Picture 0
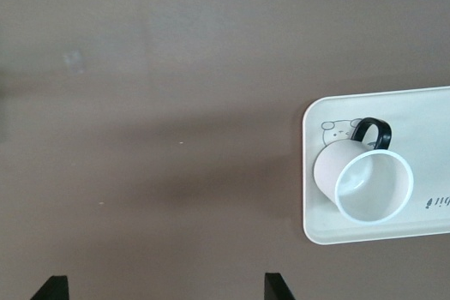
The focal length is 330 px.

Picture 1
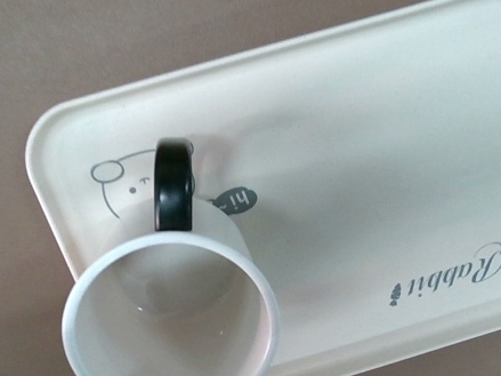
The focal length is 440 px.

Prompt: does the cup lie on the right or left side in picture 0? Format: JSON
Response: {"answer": "right"}

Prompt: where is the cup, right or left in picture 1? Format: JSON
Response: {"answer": "left"}

